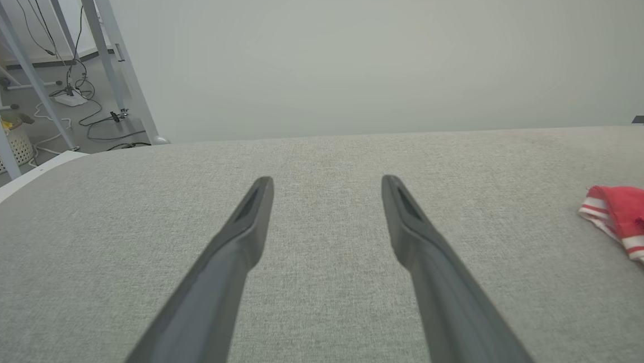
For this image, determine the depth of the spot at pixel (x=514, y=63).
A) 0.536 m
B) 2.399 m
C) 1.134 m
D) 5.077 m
A) 0.536 m

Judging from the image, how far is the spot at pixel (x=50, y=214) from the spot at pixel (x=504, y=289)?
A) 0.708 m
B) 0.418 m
B) 0.418 m

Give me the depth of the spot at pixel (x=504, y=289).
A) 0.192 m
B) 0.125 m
A) 0.192 m

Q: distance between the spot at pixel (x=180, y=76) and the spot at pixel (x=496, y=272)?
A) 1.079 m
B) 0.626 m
B) 0.626 m

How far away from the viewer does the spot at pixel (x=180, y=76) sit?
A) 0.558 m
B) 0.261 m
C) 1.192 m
A) 0.558 m

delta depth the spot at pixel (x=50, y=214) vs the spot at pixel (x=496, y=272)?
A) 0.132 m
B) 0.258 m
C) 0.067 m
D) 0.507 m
C) 0.067 m

